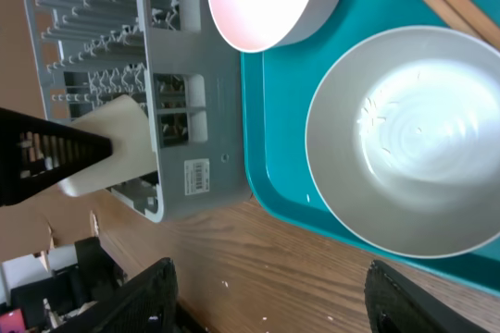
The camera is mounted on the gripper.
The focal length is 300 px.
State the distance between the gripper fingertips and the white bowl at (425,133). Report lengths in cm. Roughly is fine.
15cm
